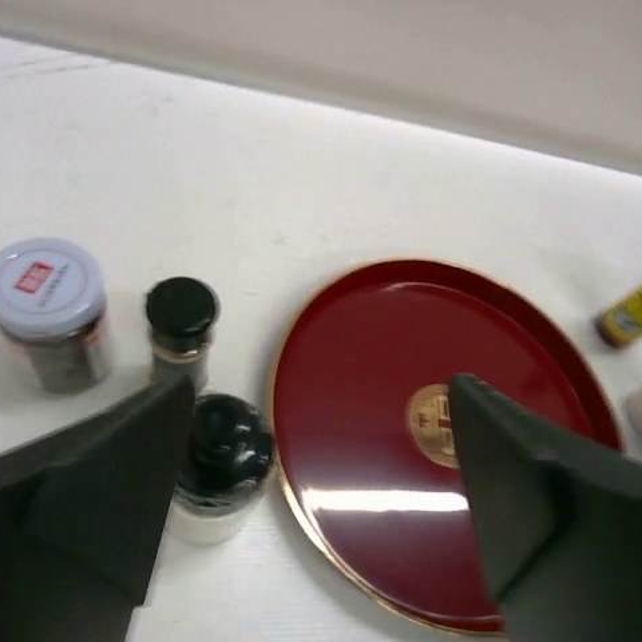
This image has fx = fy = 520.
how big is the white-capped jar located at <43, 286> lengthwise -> 0.102 metres
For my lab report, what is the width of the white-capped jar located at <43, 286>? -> 0.057 metres
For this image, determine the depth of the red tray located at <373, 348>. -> 0.441 metres
